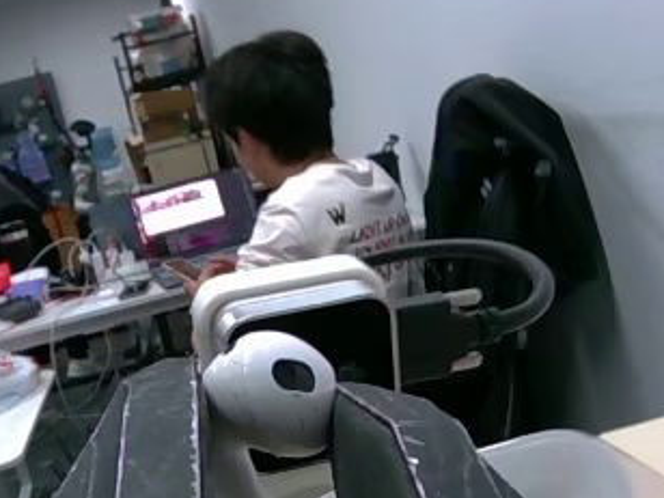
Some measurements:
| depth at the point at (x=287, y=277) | 0.204 m. |
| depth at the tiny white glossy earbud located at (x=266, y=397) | 0.096 m. |
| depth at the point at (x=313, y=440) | 0.100 m. |
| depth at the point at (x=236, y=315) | 0.192 m. |
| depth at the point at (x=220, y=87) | 1.323 m. |
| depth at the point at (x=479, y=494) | 0.071 m. |
